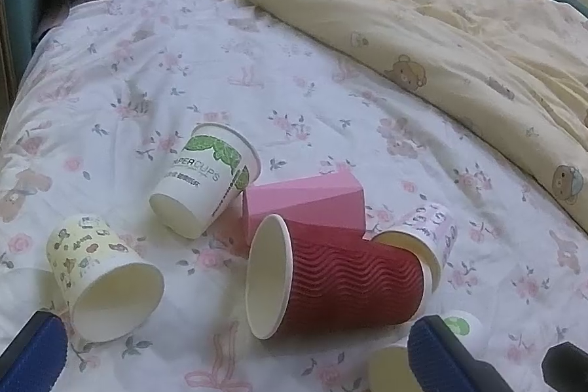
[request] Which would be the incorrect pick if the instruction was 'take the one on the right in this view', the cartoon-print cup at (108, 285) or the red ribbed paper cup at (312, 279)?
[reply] The cartoon-print cup
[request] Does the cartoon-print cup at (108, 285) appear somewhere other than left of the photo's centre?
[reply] No
